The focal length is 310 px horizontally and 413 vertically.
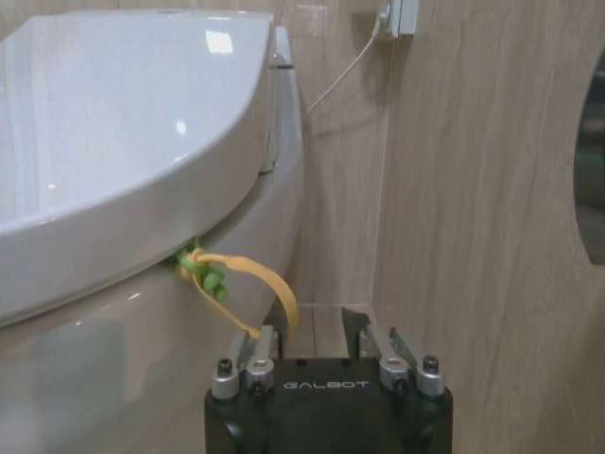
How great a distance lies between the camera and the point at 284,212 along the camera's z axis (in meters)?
0.46

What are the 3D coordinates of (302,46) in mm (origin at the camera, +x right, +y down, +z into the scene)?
(-8, -358, 805)

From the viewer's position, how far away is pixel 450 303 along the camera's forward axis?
49.4cm

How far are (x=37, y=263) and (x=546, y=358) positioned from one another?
419mm

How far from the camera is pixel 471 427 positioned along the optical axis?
0.43 metres

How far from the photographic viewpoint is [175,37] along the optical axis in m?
0.43

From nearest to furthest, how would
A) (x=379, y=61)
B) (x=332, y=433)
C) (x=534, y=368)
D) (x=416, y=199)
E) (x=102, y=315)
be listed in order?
(x=332, y=433) < (x=102, y=315) < (x=534, y=368) < (x=416, y=199) < (x=379, y=61)

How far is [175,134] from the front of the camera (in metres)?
0.28

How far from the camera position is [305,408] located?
0.12m

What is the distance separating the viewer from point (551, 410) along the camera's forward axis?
0.973ft

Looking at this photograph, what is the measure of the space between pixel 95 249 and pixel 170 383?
105 millimetres

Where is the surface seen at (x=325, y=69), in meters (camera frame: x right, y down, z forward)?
(0.055, -0.318, 0.817)

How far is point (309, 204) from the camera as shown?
0.88 m

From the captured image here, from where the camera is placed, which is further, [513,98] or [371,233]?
[371,233]

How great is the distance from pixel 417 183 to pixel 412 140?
77 mm

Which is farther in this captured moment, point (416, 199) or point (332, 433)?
point (416, 199)

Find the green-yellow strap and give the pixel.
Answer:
(236, 279)

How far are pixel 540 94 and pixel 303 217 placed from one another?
0.62 metres
